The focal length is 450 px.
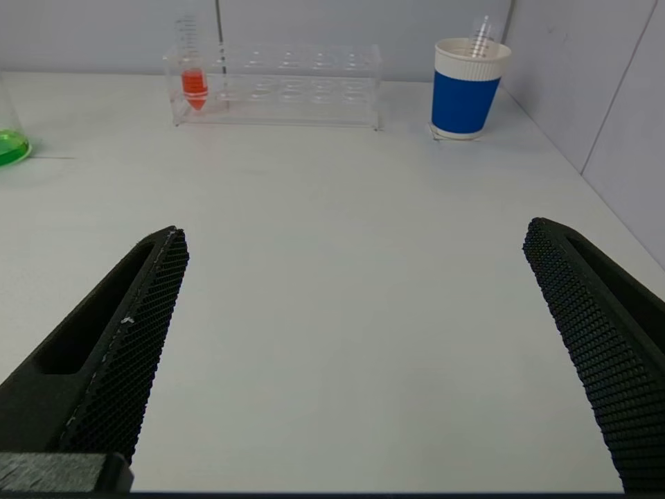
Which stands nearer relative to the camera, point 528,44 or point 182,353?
point 182,353

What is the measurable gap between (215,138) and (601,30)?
0.391 m

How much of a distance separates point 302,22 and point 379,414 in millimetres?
562

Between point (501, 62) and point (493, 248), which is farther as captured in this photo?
point (501, 62)

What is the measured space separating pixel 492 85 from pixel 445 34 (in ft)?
0.708

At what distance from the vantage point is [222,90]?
526 millimetres

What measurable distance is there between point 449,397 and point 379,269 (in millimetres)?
110

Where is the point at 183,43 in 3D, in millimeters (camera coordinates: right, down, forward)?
(-213, -294, 639)

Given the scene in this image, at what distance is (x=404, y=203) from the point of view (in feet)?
1.309

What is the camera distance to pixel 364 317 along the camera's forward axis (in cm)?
28.9

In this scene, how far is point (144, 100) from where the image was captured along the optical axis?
572mm

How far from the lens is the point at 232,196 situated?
39.7 centimetres

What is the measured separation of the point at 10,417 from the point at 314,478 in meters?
0.166

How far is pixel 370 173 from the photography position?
43.8cm

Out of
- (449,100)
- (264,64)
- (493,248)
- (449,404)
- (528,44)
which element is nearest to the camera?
(449,404)

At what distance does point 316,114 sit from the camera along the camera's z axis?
52.8 cm

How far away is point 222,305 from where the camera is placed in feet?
0.958

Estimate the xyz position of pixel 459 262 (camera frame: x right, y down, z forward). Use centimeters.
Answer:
(9.4, 1.0, 33.7)

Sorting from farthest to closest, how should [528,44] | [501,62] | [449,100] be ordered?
[528,44] > [449,100] > [501,62]

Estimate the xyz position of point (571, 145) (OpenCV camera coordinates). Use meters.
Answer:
(0.247, -0.108, 0.474)

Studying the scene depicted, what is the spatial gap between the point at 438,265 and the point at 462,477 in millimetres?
156

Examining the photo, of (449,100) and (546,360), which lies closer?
(546,360)

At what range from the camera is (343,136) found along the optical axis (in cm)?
50.2
